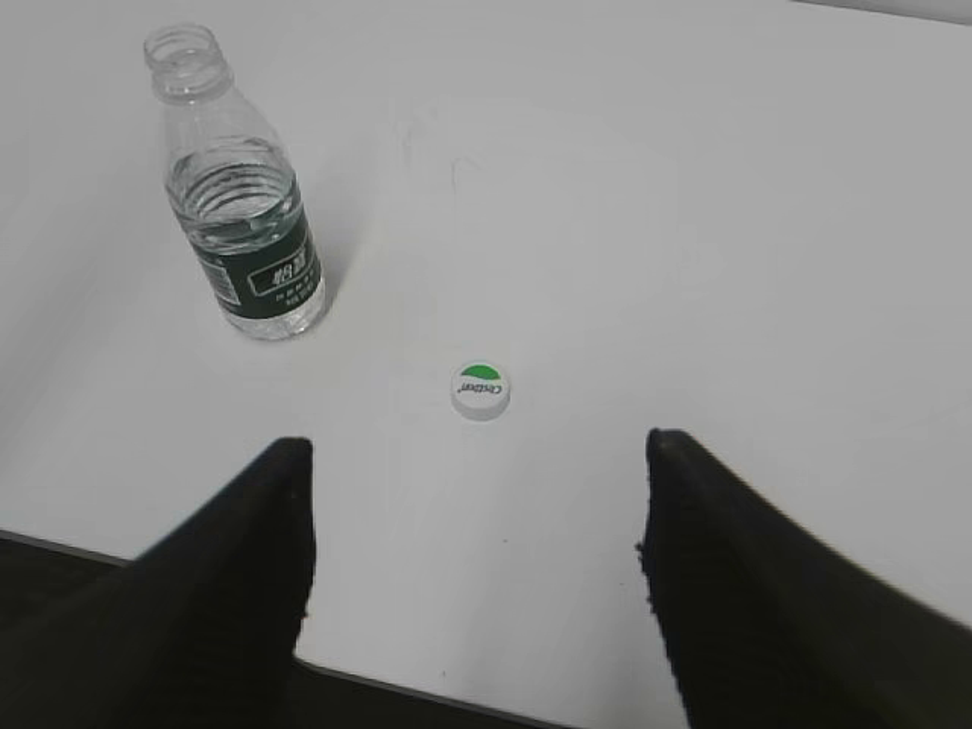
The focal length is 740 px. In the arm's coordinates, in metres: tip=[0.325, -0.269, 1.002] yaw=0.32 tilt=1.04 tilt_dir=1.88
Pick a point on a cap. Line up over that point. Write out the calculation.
Cap: pixel (480, 389)
Going straight down, the gripper lands at: (460, 720)
Gap right in the image ≈ 0.010 m
Gap up in the image ≈ 0.154 m
Image right, in the arm's axes = (cos(yaw), sin(yaw)) = (cos(0.32), sin(0.32)) = (0.949, 0.315)
Image up, in the arm's axes = (-sin(yaw), cos(yaw)) = (-0.315, 0.949)
Move = gap right × image right + gap up × image up = 0.010 × (0.949, 0.315) + 0.154 × (-0.315, 0.949) = (-0.039, 0.149) m
Target = tip + move = (0.325, -0.269) + (-0.039, 0.149) = (0.286, -0.120) m
Distance to move = √((-0.039)² + 0.149²) = 0.154 m
Lined up already (within 0.02 m)? 0.154 ≥ 0.02, so no
